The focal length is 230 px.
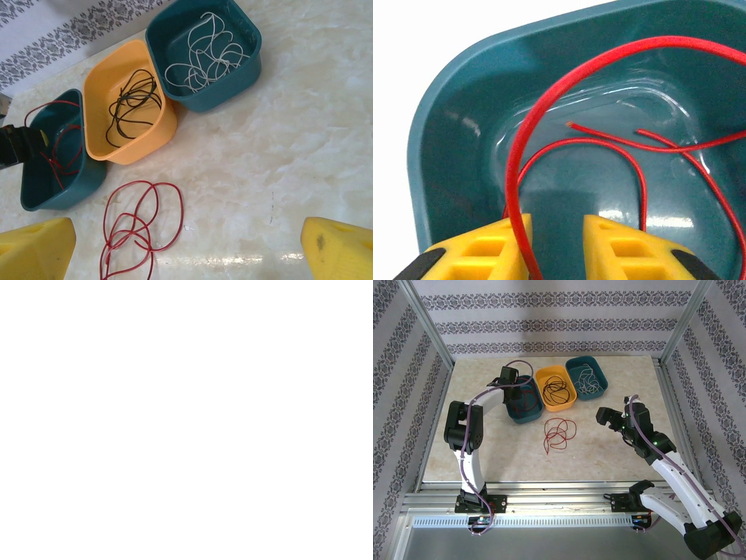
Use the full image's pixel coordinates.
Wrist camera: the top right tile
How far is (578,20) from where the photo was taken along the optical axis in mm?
95

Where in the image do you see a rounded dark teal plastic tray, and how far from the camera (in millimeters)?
(437, 117), 91 millimeters

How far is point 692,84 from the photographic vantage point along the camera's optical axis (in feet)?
0.447

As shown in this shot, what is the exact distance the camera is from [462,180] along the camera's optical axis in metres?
0.107

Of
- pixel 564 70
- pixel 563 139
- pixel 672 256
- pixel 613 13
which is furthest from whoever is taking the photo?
pixel 563 139

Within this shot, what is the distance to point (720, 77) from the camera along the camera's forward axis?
0.395ft

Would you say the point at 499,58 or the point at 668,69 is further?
the point at 668,69

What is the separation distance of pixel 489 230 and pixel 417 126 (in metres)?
0.048

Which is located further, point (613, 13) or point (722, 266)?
point (722, 266)

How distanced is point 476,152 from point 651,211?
110 mm

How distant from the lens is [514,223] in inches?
2.66

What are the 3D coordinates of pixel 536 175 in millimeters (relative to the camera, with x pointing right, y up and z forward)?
(-12, -21, 146)

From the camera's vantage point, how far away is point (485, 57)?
3.73 inches

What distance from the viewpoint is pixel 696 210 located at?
0.459ft

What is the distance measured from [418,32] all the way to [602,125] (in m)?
0.151

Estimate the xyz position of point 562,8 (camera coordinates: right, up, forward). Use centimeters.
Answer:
(0.5, 9.9, 16.9)

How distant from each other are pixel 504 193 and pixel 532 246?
0.036 meters

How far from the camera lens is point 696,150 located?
145 millimetres

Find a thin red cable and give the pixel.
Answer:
(511, 175)
